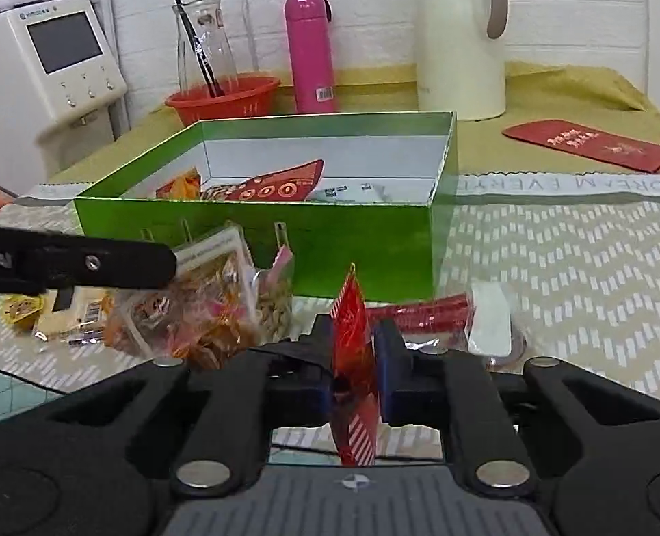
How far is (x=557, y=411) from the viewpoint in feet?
0.25

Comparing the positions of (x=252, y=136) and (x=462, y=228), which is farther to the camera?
(x=252, y=136)

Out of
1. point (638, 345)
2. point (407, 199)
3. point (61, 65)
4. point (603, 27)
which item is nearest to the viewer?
point (638, 345)

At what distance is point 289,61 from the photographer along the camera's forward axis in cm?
74.3

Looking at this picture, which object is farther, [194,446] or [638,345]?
[638,345]

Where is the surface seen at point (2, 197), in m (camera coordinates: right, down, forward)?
(-0.639, -0.115, 0.836)

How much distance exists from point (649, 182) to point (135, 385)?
49.4 centimetres

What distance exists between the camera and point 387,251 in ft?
1.00

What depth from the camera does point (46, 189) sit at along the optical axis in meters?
0.63

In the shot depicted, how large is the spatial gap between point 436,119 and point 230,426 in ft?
1.42

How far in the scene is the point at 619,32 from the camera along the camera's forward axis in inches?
25.59

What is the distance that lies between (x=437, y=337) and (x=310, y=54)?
0.60 metres

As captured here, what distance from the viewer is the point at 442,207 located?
1.111 ft

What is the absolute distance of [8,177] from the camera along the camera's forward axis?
0.81 meters

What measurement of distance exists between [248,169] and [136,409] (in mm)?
489

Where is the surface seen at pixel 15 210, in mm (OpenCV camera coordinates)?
(-412, -62, 571)

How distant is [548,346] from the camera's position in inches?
10.47

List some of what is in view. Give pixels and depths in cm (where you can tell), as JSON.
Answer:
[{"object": "red envelope", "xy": [595, 145], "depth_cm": 52.5}, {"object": "small red packet", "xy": [351, 371]}, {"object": "water dispenser", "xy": [20, 63]}, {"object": "open green box", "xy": [369, 248], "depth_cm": 30.8}, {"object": "cream thermos jug", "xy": [460, 31], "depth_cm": 61.8}]
